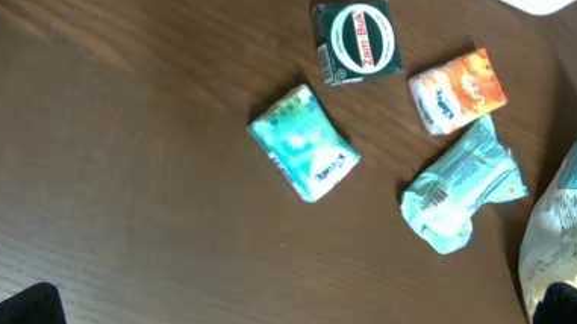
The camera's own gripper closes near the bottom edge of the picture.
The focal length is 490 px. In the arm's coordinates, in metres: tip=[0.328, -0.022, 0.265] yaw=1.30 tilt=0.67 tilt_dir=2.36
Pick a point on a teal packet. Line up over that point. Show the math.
Teal packet: pixel (314, 158)
Spot straight below the gripper: (154, 228)
Offset right in the picture ≈ 0.108 m
Offset up in the picture ≈ 0.052 m
Picture right, in the arm's axes = (cos(yaw), sin(yaw)) = (cos(1.30), sin(1.30)) = (0.267, 0.964)
Picture up, in the arm's axes = (-sin(yaw), cos(yaw)) = (-0.964, 0.267)
Move = offset right × picture right + offset up × picture up = 0.108 × (0.267, 0.964) + 0.052 × (-0.964, 0.267) = (-0.021, 0.118) m
New position = tip + move = (0.328, -0.022) + (-0.021, 0.118) = (0.307, 0.096) m
Length of the move = √((-0.021)² + 0.118²) = 0.120 m
Already lined up (within 0.02 m)? 0.120 ≥ 0.02, so no
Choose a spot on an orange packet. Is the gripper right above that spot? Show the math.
Orange packet: pixel (455, 90)
Spot straight below the gripper: (154, 228)
Offset right in the picture ≈ 0.236 m
Offset up in the picture ≈ 0.113 m
Picture right, in the arm's axes = (cos(yaw), sin(yaw)) = (cos(1.30), sin(1.30)) = (0.267, 0.964)
Picture up, in the arm's axes = (-sin(yaw), cos(yaw)) = (-0.964, 0.267)
Move = offset right × picture right + offset up × picture up = 0.236 × (0.267, 0.964) + 0.113 × (-0.964, 0.267) = (-0.046, 0.258) m
New position = tip + move = (0.328, -0.022) + (-0.046, 0.258) = (0.282, 0.236) m
Length of the move = √((-0.046)² + 0.258²) = 0.262 m
Lined up (within 0.02 m)? 0.262 ≥ 0.02, so no
